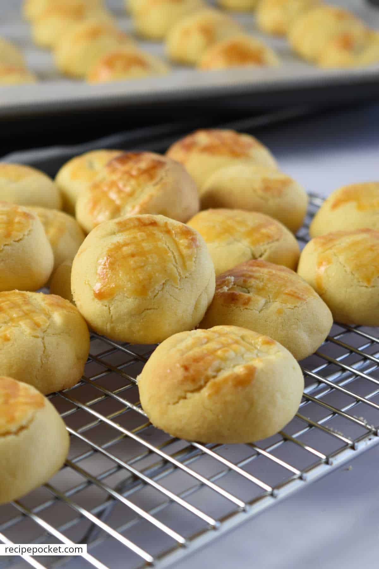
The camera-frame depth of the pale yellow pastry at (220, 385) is 0.326 metres.
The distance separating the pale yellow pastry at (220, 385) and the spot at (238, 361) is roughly 0.011 metres.
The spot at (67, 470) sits 0.330 metres from the camera.
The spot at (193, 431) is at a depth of 0.326 metres.
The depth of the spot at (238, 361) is 0.333 metres.
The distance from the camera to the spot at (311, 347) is 0.371 metres.
